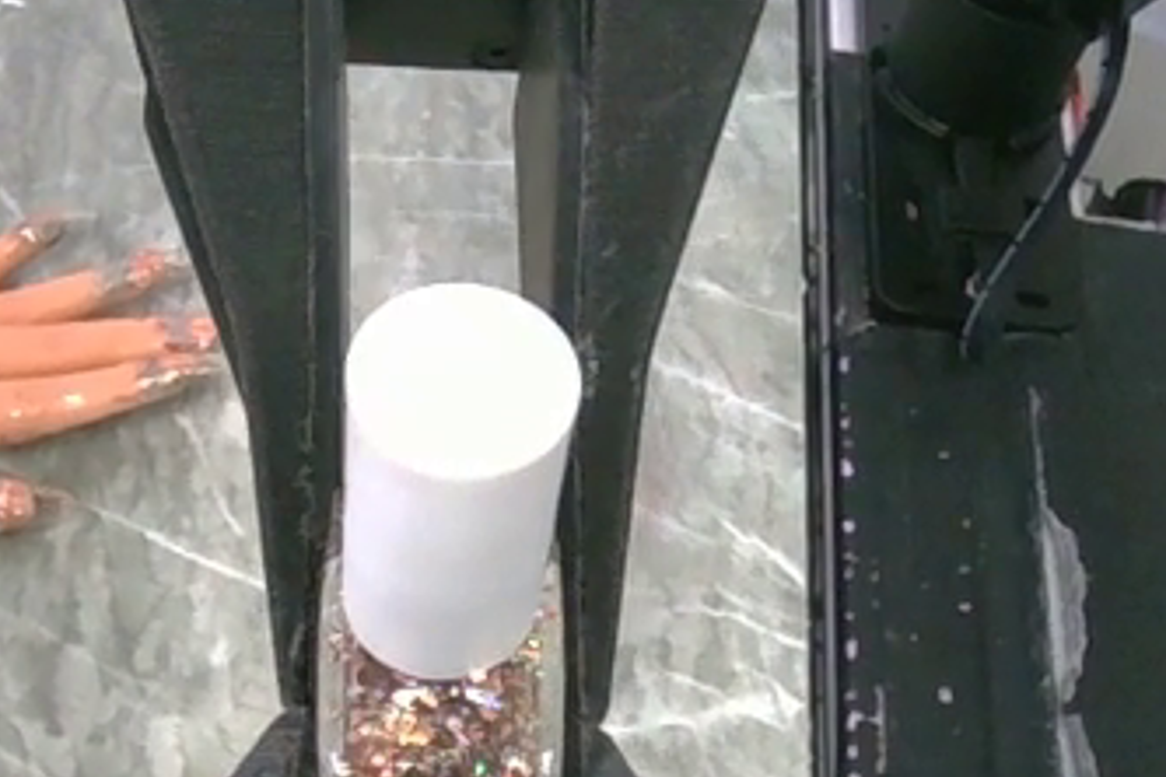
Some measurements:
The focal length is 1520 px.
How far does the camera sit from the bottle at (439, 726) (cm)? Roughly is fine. 12
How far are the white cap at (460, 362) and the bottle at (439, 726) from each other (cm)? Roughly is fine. 4
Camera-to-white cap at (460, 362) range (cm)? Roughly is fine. 10
